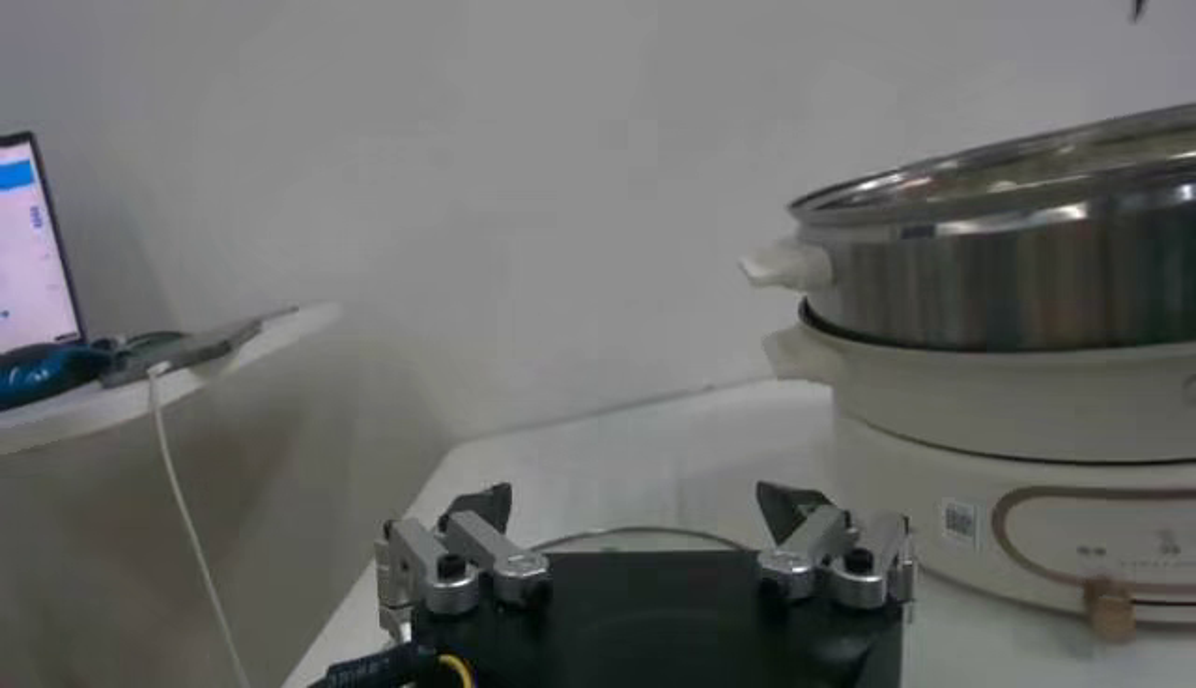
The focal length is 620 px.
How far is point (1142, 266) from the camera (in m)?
0.236
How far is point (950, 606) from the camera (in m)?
0.328
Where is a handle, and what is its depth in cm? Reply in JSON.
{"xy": [791, 266], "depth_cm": 35.8}
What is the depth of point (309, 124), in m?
0.693
